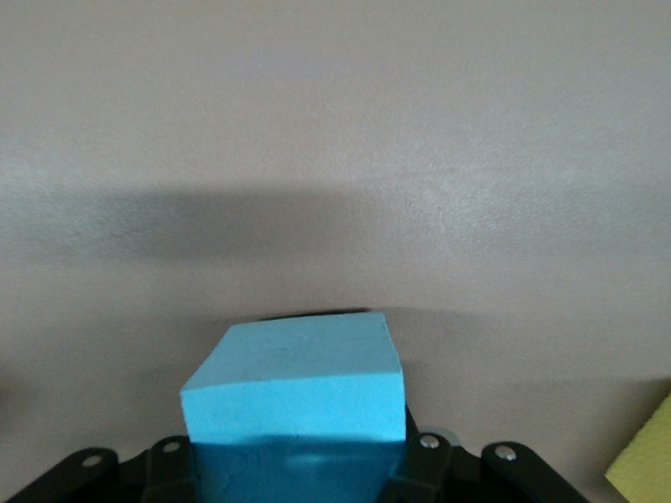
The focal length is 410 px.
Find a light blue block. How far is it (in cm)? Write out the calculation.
Pixel: (295, 403)
Opposite edges: (185, 419), (403, 405)
Size in the image = sqrt((403 - 185)^2 + (419 - 405)^2) = 218 px
Actual size ≈ 6.1 cm
Distance from the camera = focal length * actual size / size in the image = 410 * 6.1 / 218 = 11.5 cm
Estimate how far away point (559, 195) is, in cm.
17.1
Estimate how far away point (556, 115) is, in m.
0.167
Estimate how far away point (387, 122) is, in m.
0.168
